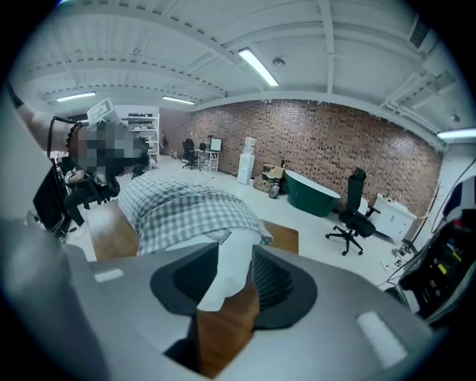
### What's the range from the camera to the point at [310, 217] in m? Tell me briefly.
Somewhere near 1.99m.

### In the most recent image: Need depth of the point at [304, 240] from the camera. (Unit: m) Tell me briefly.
Depth: 1.46m.

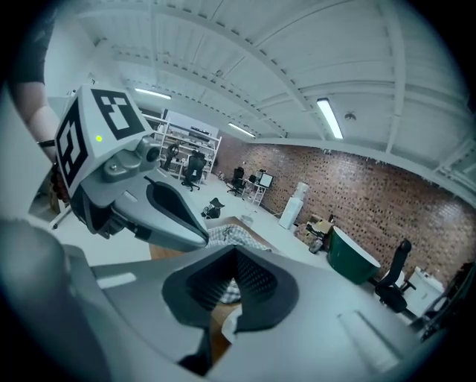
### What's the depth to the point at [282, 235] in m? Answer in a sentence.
Its depth is about 2.37m.

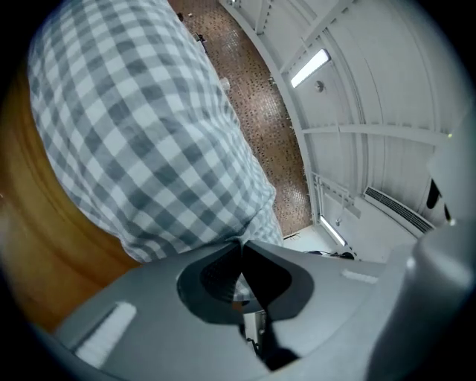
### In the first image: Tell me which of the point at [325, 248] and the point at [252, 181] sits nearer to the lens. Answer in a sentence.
The nearer one is the point at [325, 248].

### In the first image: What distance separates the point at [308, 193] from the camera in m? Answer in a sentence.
I'd estimate 2.11m.

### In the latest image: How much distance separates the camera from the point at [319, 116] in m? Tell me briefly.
Looks like 2.10m.

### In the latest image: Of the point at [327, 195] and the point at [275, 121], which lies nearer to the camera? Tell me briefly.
the point at [275, 121]

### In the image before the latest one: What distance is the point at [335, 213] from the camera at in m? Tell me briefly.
Approximately 2.19m.

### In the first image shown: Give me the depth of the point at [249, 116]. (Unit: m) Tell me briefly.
Approximately 3.00m.

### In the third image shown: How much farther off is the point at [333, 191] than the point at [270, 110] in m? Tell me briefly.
Just about 0.45m.

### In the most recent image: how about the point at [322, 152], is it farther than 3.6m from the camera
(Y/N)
N

